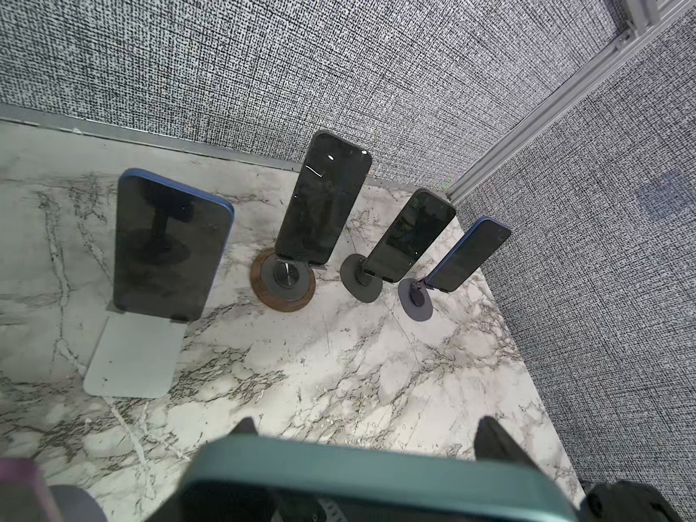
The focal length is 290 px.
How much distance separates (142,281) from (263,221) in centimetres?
21.3

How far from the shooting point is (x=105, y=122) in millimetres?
416

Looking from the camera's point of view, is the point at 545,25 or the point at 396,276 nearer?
the point at 396,276

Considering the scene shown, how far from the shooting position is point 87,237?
0.328 m

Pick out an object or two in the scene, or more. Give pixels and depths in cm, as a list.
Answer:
- wood-ringed stand [282,306]: 39.9 cm
- white stand [133,357]: 29.3 cm
- blue phone [169,244]: 23.8 cm
- grey stand [417,302]: 54.1 cm
- dark stand [358,285]: 49.0 cm
- tall phone [322,203]: 33.7 cm

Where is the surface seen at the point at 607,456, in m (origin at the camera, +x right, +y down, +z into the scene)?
(0.552, 0.389, 0.577)

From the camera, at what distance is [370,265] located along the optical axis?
437 mm

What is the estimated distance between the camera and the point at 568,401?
0.635 metres

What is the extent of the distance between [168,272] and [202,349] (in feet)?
0.371

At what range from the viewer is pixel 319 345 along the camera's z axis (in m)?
0.406

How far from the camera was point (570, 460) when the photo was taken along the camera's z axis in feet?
2.070

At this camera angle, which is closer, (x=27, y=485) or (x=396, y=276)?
(x=27, y=485)

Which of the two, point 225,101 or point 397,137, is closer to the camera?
point 225,101

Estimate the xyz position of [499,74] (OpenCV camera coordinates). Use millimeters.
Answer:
(295, -337, 557)

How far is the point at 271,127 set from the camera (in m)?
0.504

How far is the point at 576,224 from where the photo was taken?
2.032 feet

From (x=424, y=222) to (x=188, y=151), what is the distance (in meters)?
0.364

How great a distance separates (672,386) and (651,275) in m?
0.194
